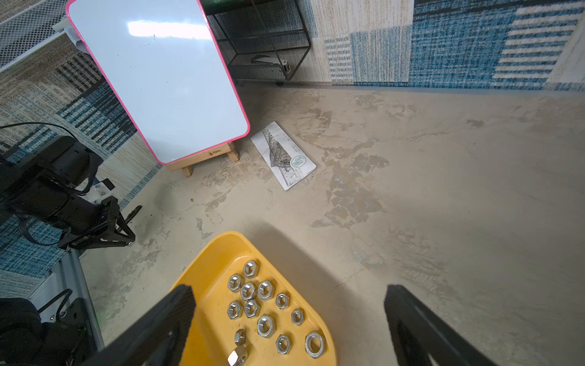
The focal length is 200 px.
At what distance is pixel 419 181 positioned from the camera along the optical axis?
0.327m

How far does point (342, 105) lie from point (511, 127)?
299 millimetres

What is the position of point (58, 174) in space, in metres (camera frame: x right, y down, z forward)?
(-0.362, -0.011, 0.323)

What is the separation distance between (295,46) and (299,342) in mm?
621

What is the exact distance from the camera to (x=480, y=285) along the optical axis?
9.23 inches

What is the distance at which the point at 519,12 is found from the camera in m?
0.310

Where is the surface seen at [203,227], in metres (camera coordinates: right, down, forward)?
(-0.188, 0.095, 0.455)

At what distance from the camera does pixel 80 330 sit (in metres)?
0.396

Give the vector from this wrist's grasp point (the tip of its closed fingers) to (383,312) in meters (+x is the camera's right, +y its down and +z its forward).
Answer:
(0.117, 0.102, 0.161)

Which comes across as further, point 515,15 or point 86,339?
point 86,339

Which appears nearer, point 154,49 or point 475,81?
point 475,81

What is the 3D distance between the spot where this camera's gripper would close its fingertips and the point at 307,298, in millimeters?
230

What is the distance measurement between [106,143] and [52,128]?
0.354 ft

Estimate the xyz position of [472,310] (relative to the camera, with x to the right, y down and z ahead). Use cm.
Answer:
(20.2, 13.3, 22.6)

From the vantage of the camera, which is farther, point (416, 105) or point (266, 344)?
point (416, 105)

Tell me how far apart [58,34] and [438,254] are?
792mm

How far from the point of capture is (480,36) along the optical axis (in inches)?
13.87

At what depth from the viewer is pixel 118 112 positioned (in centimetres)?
60.8

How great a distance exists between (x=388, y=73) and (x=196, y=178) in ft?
1.801

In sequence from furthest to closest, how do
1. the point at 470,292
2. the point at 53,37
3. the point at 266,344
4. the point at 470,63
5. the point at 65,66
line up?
the point at 65,66 → the point at 53,37 → the point at 470,63 → the point at 266,344 → the point at 470,292

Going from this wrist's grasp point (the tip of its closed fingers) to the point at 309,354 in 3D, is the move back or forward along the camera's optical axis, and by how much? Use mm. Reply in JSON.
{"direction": "forward", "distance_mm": 154}

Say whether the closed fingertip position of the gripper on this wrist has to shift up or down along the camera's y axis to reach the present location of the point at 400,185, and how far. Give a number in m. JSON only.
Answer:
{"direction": "up", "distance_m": 0.044}

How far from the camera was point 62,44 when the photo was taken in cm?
45.6

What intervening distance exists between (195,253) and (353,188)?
338mm

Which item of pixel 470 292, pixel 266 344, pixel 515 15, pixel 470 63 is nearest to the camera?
pixel 470 292

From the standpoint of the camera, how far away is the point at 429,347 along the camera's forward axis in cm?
6.9

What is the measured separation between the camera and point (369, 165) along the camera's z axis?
37.9 cm
